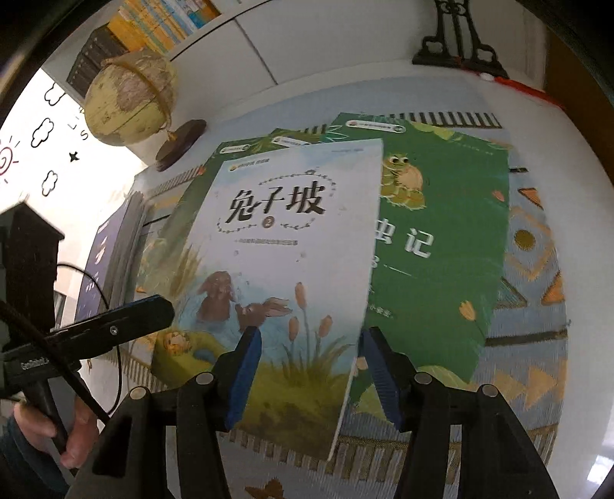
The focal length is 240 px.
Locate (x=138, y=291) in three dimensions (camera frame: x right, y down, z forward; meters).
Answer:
(-0.217, 0.026, 0.237)

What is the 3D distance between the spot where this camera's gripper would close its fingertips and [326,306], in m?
0.019

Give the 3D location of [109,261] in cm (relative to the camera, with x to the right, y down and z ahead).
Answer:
(-27.7, -1.2, 23.4)

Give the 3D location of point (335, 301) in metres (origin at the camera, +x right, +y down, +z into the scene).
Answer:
(0.015, 0.018, 0.137)

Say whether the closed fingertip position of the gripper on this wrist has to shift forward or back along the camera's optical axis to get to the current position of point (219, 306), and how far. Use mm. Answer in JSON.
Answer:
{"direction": "forward", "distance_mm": 35}

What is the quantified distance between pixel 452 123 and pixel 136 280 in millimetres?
410

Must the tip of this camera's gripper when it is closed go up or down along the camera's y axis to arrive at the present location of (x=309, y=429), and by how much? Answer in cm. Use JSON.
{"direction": "down", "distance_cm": 5.9}

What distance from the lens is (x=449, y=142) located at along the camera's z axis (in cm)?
14.9

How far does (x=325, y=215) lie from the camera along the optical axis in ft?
0.524

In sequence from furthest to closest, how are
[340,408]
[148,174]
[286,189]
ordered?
[148,174]
[286,189]
[340,408]

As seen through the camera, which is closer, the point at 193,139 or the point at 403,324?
the point at 403,324

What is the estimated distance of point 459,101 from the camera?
16.8 cm

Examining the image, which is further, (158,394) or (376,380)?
(376,380)

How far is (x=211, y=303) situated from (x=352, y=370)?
0.114 m

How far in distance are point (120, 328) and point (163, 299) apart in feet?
0.112

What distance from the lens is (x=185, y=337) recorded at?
165 millimetres

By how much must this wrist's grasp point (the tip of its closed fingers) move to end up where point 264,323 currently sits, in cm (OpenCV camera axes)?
(-3.1, -0.2, 1.8)

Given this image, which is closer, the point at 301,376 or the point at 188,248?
the point at 301,376

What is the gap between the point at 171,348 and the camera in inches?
6.58

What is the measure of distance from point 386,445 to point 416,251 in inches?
4.53

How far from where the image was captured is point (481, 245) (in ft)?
0.385

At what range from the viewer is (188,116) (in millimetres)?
403

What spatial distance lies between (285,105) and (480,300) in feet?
1.074

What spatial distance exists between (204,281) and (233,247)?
0.038m

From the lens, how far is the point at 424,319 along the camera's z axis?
0.385 ft

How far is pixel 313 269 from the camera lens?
149 mm

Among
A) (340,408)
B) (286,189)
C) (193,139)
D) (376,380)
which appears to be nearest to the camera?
(376,380)
